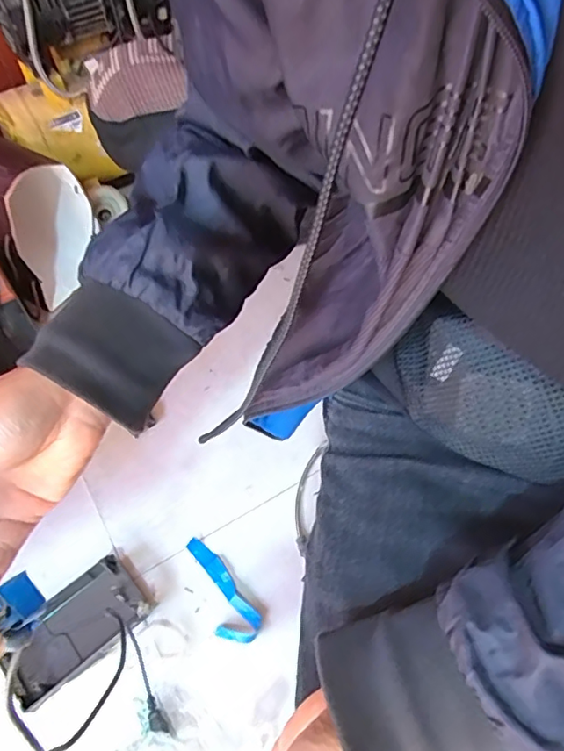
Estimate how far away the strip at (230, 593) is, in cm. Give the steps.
Edges: (186, 546), (253, 640)
Real size ≈ 16.1 cm
Apparent size = √((253 − 186)² + (640 − 546)²) = 115 px
Focal length ≈ 530 px
Depth = focal length × real size / apparent size = 530 × 16.1 / 115 = 74.2 cm
